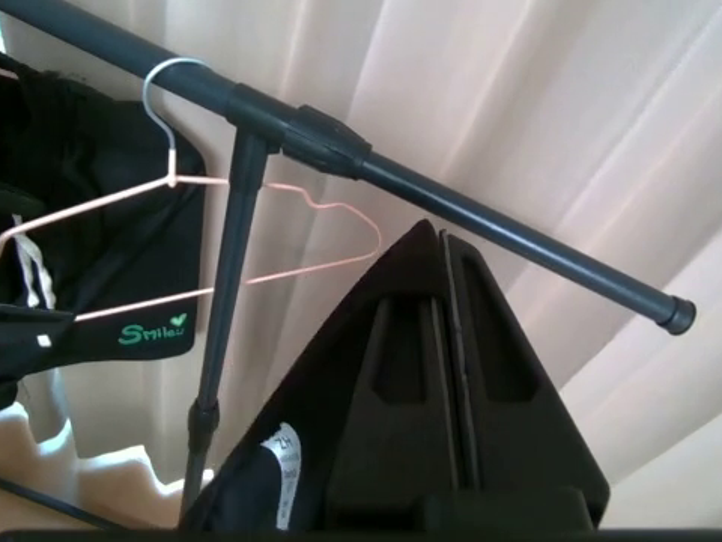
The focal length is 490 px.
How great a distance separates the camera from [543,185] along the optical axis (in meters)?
0.490

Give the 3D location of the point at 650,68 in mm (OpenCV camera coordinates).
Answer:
(241, -168, 386)

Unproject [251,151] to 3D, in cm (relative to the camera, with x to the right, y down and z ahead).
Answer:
(-6.9, -7.7, 32.0)

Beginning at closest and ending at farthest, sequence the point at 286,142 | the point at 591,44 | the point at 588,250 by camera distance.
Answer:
1. the point at 286,142
2. the point at 591,44
3. the point at 588,250

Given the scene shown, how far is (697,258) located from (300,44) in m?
0.480

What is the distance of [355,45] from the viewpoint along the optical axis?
1.506 ft

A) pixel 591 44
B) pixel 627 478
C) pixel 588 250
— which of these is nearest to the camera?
pixel 591 44

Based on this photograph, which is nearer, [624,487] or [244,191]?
[244,191]

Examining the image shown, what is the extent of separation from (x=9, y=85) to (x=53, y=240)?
0.456ft

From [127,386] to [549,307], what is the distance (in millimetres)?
852

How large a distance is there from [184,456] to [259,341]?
53.8 centimetres

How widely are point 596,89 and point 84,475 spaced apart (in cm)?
131.1

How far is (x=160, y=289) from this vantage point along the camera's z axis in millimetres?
640

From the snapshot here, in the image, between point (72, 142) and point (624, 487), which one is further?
point (624, 487)

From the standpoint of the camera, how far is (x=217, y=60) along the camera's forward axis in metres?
0.536

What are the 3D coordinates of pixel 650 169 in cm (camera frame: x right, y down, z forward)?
(27.6, -9.7, 44.3)

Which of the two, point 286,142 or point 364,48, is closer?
point 286,142

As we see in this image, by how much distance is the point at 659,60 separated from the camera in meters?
0.380

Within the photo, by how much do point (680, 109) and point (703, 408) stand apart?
402 mm

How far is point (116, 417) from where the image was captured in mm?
1107

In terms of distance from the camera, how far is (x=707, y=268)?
473 millimetres

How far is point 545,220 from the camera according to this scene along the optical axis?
50.4 centimetres

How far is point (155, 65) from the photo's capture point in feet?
0.986
